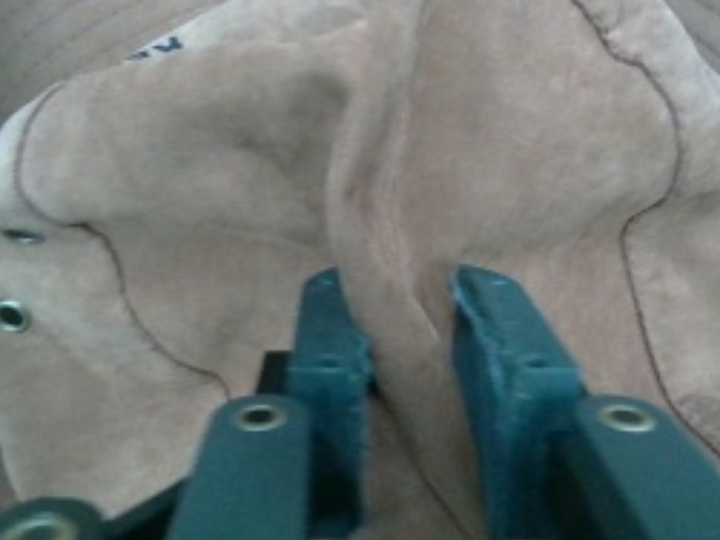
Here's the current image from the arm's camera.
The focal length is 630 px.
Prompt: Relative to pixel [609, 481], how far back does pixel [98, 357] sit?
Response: 84 mm.

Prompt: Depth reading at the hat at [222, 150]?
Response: 129 mm.

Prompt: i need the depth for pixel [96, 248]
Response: 138 mm.

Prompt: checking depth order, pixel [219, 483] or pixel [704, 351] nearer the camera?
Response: Pixel [219, 483].

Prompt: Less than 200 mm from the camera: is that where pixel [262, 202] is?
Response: Yes.

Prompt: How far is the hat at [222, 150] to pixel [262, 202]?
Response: 15 mm.

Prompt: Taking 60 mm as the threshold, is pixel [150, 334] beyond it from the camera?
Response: Yes.

